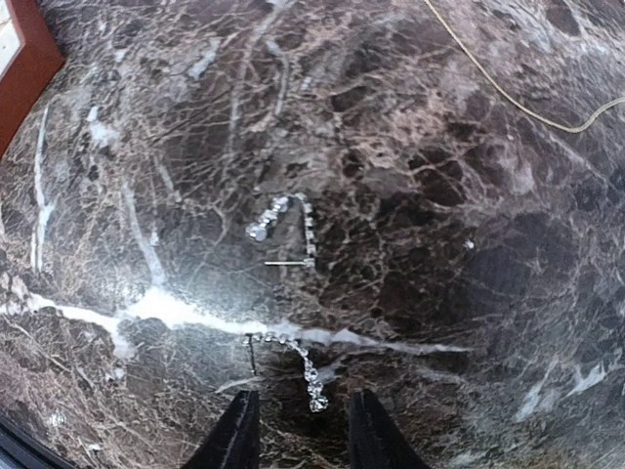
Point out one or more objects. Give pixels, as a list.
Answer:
- thin gold chain [509, 96]
- short sparkly strand [312, 374]

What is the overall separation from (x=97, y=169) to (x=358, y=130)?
0.092 m

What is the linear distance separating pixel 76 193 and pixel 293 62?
0.092 m

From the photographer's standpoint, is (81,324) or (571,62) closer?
(571,62)

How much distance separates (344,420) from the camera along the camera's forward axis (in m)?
0.100

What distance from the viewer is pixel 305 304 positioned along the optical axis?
98 millimetres

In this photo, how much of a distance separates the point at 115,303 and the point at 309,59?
4.17 inches

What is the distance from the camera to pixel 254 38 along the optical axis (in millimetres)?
94

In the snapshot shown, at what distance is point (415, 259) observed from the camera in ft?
0.305

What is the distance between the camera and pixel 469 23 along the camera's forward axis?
0.085 metres

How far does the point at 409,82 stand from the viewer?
0.089 m

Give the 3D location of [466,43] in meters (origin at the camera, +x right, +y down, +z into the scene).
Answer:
(0.051, -0.061, 0.085)

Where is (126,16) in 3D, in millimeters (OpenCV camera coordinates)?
(-69, -86, 99)

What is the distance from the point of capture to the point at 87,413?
0.378 feet

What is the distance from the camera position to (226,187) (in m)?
0.098

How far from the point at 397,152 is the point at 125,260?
96mm
